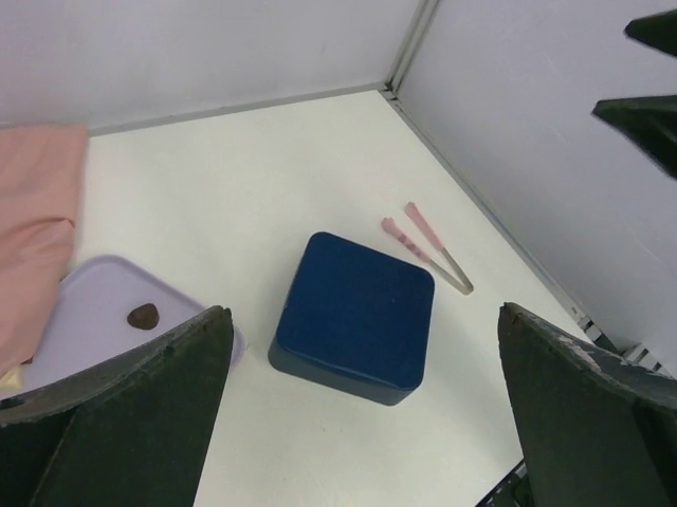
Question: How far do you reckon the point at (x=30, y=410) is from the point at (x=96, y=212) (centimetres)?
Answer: 61.5 cm

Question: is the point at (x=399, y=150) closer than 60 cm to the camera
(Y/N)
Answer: N

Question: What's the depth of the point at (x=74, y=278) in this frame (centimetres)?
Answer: 55.9 cm

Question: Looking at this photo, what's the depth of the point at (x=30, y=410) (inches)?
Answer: 2.8 in

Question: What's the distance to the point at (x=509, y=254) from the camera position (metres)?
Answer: 0.797 m

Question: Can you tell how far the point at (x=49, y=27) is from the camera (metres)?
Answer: 0.576 m

